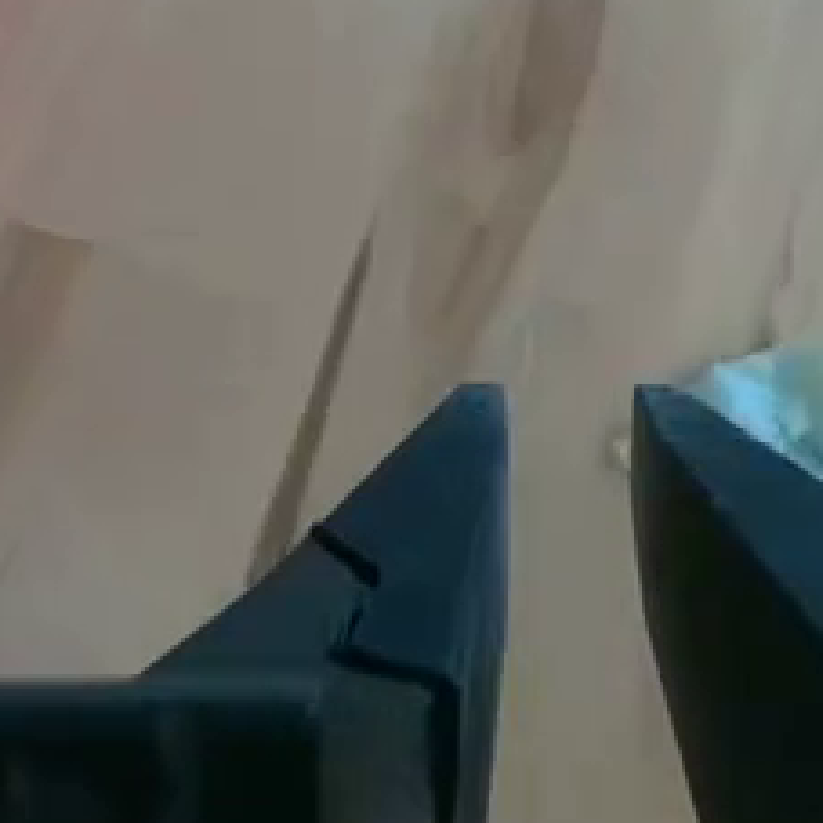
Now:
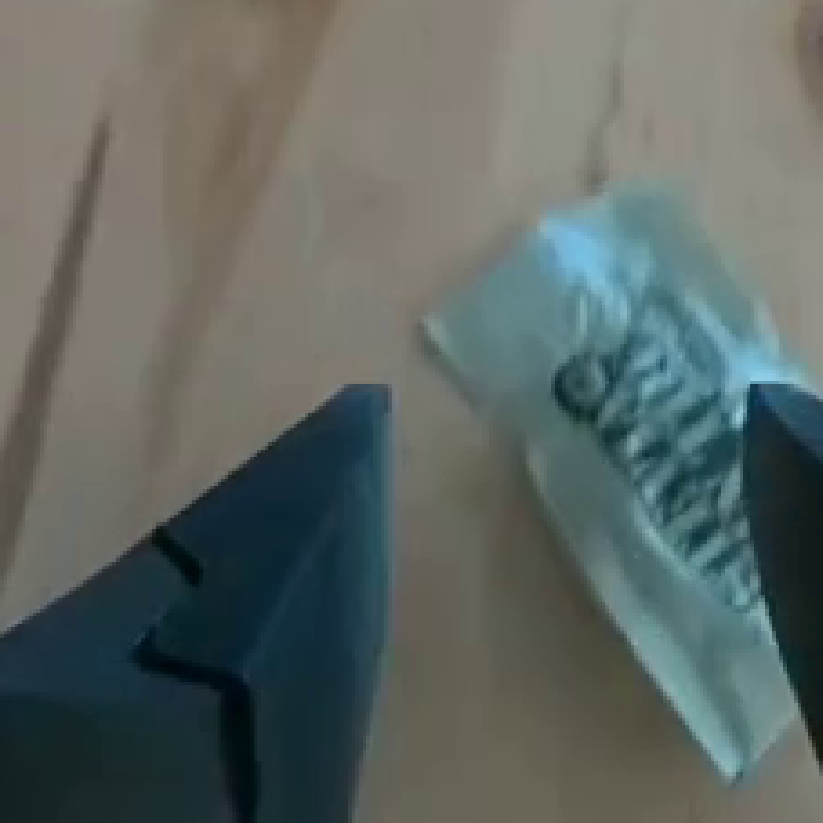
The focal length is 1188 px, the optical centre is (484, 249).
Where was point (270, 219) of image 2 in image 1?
[494, 337]
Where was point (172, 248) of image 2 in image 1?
[414, 353]
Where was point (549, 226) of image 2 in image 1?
[724, 374]
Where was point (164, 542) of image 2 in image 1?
on the gripper
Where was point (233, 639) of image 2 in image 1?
on the gripper
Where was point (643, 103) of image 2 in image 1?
[808, 270]
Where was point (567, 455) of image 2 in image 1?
hidden
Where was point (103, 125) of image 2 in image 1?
[367, 242]
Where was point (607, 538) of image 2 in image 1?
hidden
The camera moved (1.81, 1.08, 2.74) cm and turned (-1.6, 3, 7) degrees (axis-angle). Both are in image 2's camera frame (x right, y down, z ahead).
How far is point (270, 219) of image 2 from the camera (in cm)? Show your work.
Match in image 1: (494, 337)
Lens distortion: small
Without the rotation = (494, 337) rotated by (1.6, -3, -7) degrees = (441, 306)
Disparity in x = 441 − 270 = 171 px
Pixels from centre = 441 − 484 = -43 px
Depth = (focal length × move right − pixels from centre × move ahead) ÷ disparity = (1188 × 1.81 − (-43) × 2.74) ÷ 171 = (2150.28 − (-117.82)) ÷ 171 = 2268.1 ÷ 171 = 13.3 cm
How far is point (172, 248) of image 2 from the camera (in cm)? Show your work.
Match in image 1: (414, 353)
Lens distortion: small
Without the rotation = (414, 353) rotated by (1.6, -3, -7) degrees = (363, 332)
Disparity in x = 363 − 172 = 191 px
Pixels from centre = 363 − 484 = -121 px
Depth = (focal length × move right − pixels from centre × move ahead) ÷ disparity = (1188 × 1.81 − (-121) × 2.74) ÷ 191 = (2150.28 − (-331.54)) ÷ 191 = 2481.82 ÷ 191 = 13.0 cm
